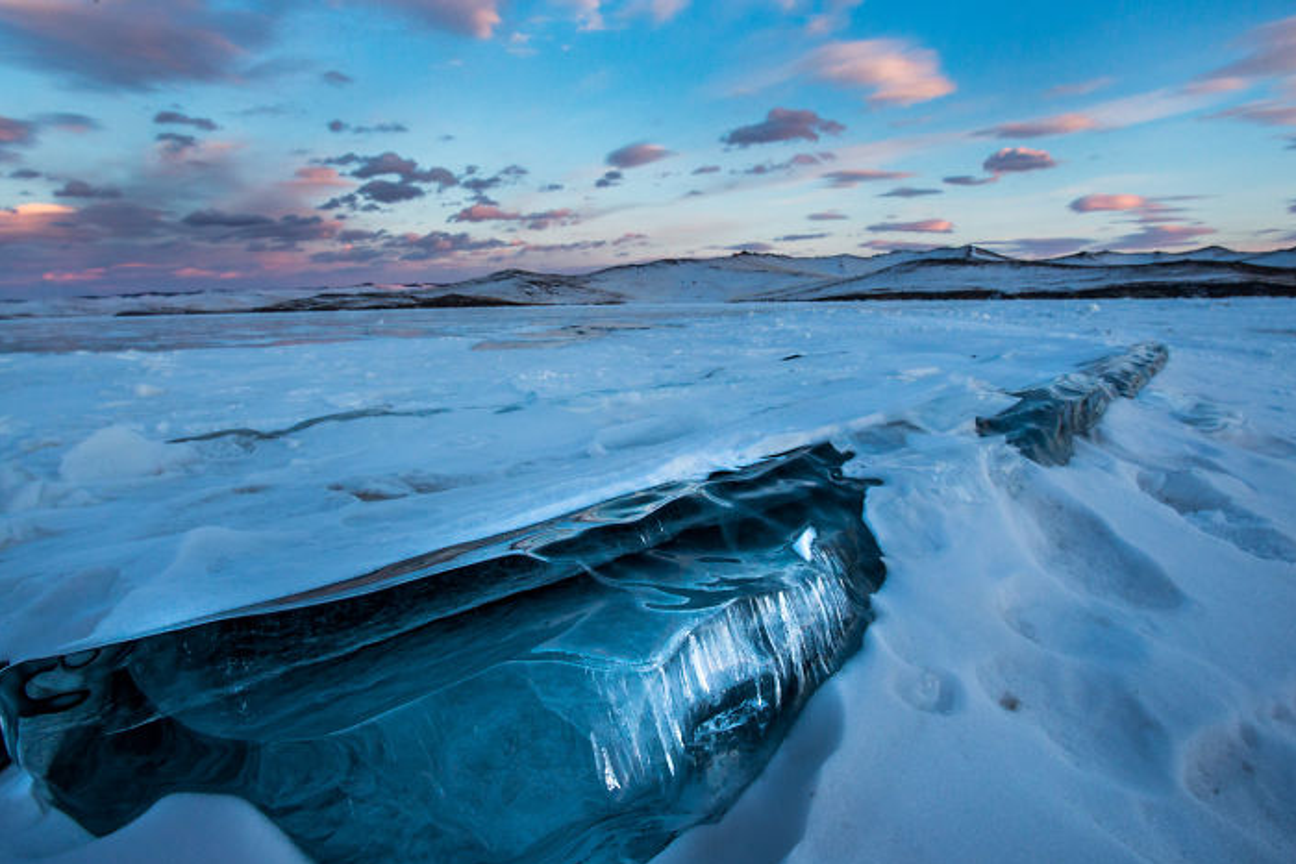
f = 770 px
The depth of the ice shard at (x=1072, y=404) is 3.28 metres.
